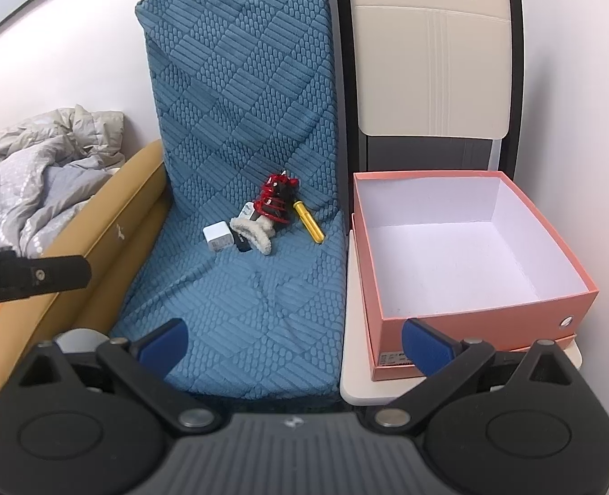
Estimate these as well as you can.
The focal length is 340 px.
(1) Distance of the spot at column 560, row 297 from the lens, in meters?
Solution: 0.318 meters
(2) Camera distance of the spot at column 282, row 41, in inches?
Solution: 19.6 inches
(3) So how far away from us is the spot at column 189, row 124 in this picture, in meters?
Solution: 0.592 meters
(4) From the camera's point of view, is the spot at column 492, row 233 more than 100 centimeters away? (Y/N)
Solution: N
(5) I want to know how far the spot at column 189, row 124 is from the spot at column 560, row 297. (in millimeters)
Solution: 671 millimeters
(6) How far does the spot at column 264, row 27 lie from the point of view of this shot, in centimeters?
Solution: 48.6 centimeters
